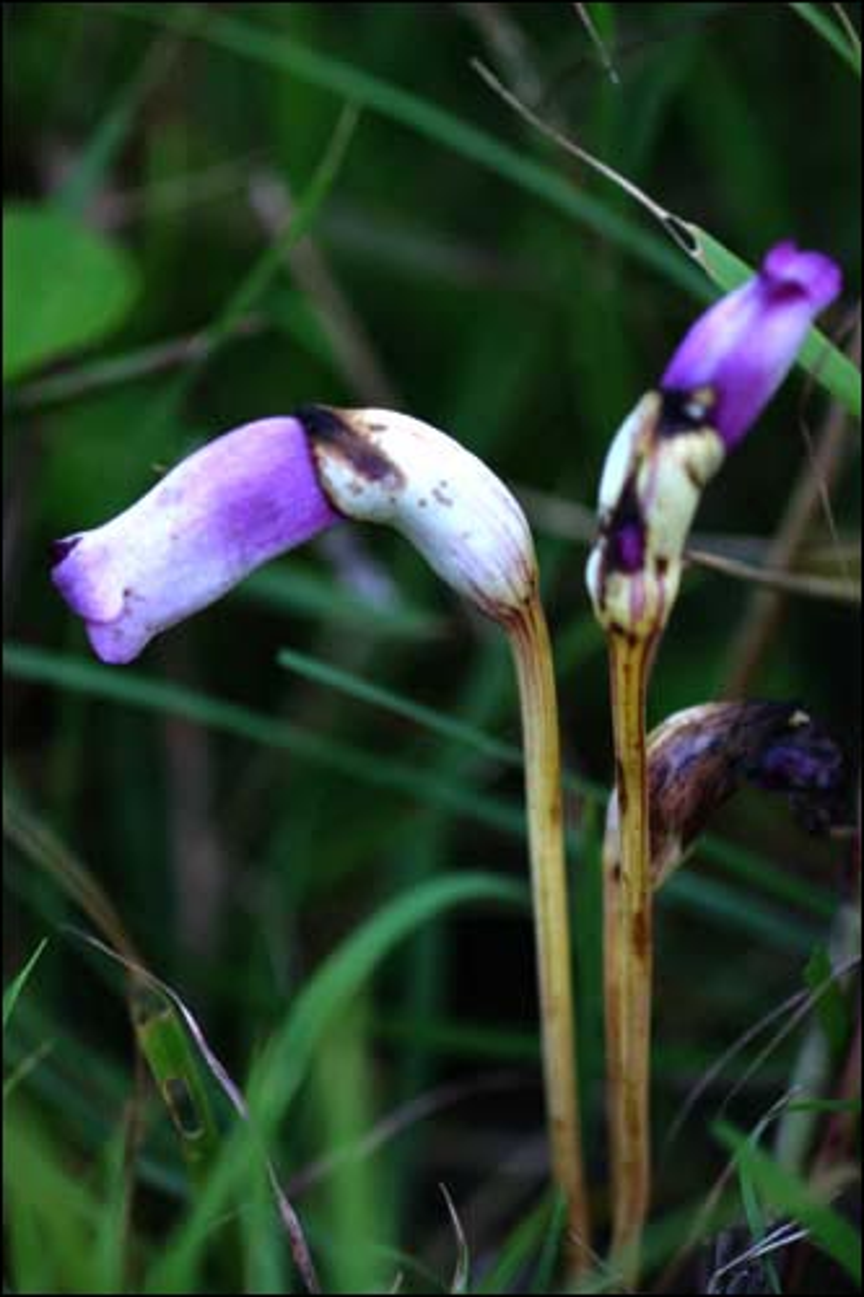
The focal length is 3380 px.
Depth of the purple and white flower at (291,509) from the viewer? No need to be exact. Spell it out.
Eleven inches
